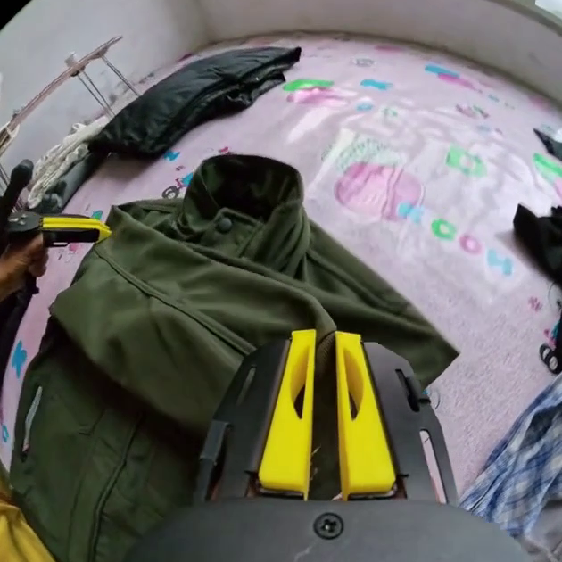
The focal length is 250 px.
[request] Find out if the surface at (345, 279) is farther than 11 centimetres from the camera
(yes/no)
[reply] Yes.
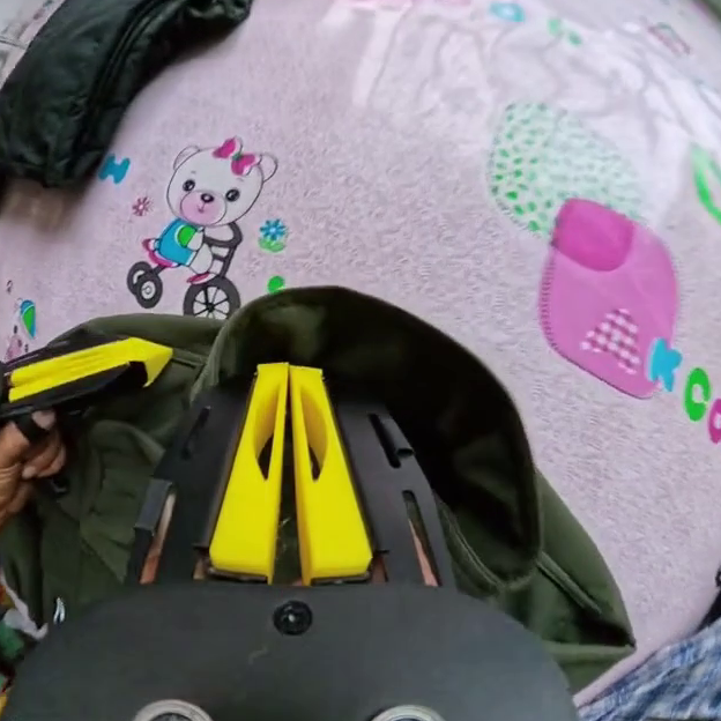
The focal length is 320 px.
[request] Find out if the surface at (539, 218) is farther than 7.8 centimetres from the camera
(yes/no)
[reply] Yes.
